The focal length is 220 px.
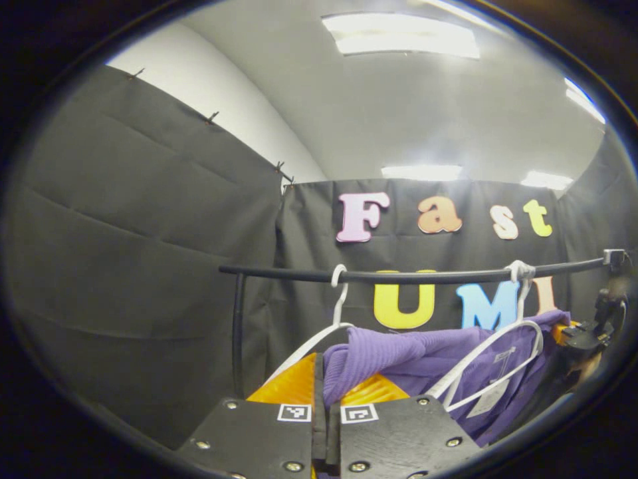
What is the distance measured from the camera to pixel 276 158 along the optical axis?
169.9 centimetres

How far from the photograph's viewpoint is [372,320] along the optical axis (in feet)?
2.87

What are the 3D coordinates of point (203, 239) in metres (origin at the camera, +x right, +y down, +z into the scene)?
(-0.443, 0.000, 0.732)

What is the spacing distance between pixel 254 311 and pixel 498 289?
114.2 cm

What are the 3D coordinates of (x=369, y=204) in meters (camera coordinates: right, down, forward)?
(0.276, -0.219, 1.133)

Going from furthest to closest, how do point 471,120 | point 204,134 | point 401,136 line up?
point 401,136, point 471,120, point 204,134

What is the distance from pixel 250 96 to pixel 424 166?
244.2 cm

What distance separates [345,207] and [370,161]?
1943 mm

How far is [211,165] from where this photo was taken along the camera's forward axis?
0.80m

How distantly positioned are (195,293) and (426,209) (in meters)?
1.18

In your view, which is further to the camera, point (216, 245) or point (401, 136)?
point (401, 136)

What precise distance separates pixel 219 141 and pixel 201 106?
36.7cm

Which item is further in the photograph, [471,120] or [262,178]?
[471,120]

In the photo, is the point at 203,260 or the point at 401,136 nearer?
the point at 203,260

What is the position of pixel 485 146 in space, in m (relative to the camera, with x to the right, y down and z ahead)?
(2.066, -1.339, 1.786)

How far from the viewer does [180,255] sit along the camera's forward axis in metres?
0.63

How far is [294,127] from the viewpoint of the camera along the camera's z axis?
2.10m

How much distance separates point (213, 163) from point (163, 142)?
28.3 centimetres

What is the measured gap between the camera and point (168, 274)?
22.39 inches

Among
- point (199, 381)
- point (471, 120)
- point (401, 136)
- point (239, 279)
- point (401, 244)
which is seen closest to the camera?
point (239, 279)

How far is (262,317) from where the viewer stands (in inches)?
34.13

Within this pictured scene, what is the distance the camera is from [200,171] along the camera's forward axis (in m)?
0.74

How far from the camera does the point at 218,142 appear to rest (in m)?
0.84
